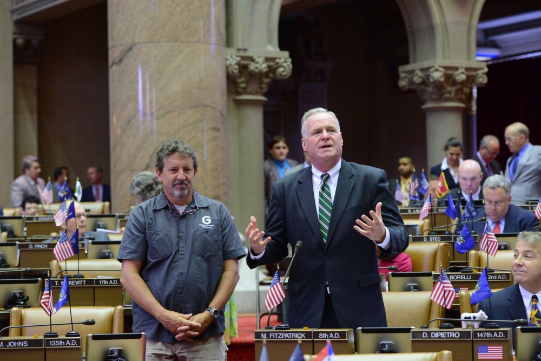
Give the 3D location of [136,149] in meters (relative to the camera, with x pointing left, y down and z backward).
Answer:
(1.22, -0.28, -7.29)

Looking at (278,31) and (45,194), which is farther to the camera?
(278,31)

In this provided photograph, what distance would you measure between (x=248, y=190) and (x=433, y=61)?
9.87 feet

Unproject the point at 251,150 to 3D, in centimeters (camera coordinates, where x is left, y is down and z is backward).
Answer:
(22, -34, -909)

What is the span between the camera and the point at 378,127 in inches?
583

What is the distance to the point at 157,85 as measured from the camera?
721 cm

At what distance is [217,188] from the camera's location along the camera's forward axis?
7.38 m

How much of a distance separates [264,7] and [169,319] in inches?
249

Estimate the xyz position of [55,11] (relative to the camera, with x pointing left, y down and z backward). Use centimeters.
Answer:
(313, -246, -1163)

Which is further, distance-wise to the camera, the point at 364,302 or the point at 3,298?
the point at 3,298

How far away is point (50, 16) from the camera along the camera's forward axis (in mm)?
11938

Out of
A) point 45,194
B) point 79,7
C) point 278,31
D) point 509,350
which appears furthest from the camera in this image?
point 278,31

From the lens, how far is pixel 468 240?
5031 mm

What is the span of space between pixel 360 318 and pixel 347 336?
162 millimetres

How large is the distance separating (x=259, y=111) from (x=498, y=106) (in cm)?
751

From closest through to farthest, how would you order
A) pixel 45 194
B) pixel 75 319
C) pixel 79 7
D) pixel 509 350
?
pixel 509 350, pixel 75 319, pixel 45 194, pixel 79 7

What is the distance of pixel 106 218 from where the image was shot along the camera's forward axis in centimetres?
703

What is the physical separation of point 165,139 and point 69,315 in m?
3.30

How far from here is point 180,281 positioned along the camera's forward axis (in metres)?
3.32

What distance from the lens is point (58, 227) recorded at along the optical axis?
7.24 meters

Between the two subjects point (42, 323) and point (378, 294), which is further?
point (42, 323)

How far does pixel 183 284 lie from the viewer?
332cm

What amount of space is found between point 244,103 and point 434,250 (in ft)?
13.4
